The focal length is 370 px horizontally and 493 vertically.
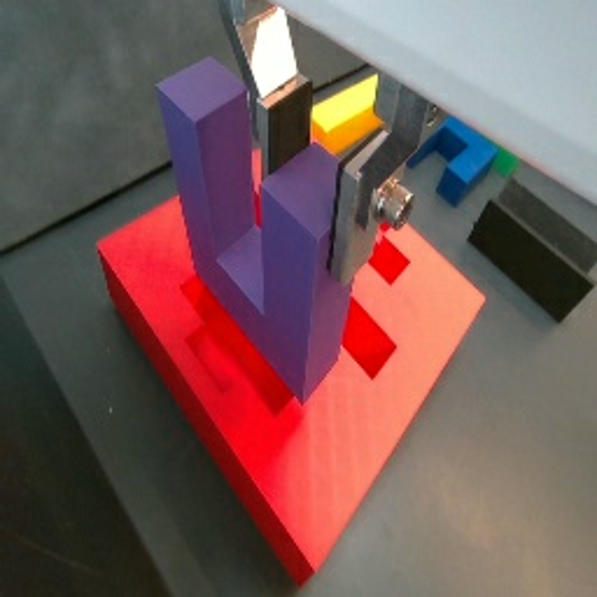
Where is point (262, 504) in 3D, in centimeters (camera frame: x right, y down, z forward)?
(-1.8, 9.2, 21.9)

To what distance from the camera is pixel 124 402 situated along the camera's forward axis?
0.28m

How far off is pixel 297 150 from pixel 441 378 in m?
0.25

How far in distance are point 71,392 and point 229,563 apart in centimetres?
15.2

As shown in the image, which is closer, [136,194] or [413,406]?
[413,406]

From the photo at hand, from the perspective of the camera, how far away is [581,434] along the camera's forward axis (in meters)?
0.33

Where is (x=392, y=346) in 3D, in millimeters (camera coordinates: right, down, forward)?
(78, 26, 281)

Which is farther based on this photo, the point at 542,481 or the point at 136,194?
the point at 136,194

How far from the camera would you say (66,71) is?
34.0 centimetres

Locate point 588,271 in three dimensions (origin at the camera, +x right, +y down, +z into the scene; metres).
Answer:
(0.343, -0.025, 0.417)

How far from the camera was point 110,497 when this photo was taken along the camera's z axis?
236 mm

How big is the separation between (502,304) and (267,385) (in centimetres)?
28.8

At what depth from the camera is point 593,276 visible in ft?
1.46

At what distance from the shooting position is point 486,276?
41.4 centimetres

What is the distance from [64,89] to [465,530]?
449 millimetres

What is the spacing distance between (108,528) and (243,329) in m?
0.12

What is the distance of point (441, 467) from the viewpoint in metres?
0.29

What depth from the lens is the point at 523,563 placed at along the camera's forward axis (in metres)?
0.27

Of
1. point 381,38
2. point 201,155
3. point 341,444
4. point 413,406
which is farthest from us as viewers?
point 413,406

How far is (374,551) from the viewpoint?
25.6 centimetres

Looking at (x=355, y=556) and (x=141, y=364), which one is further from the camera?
(x=141, y=364)

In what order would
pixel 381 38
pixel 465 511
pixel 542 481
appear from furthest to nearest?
pixel 542 481 > pixel 465 511 > pixel 381 38

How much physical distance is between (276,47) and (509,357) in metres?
0.34
